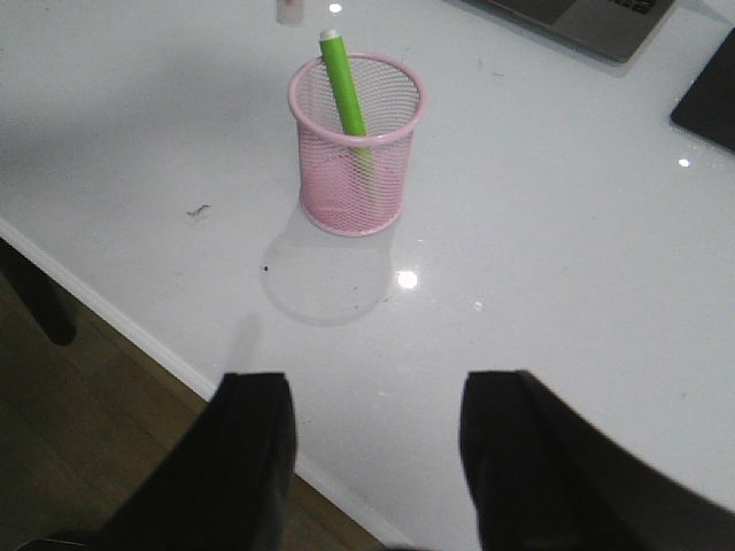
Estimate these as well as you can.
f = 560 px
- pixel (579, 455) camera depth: 8.1 cm
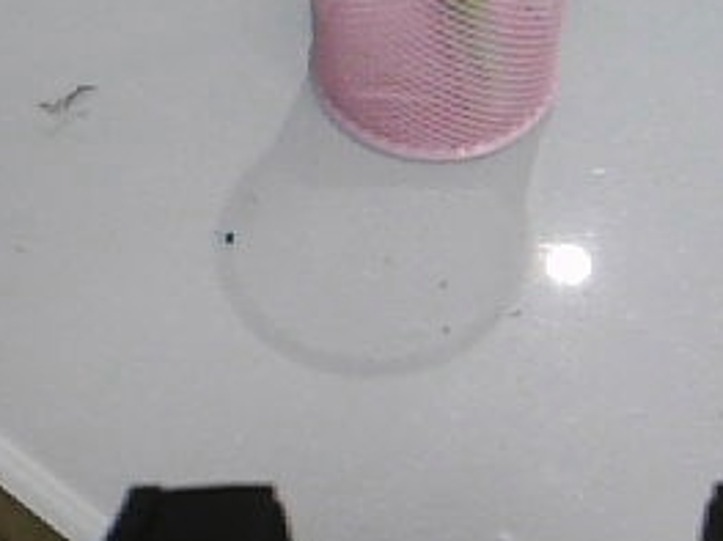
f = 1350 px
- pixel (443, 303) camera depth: 39.1 cm
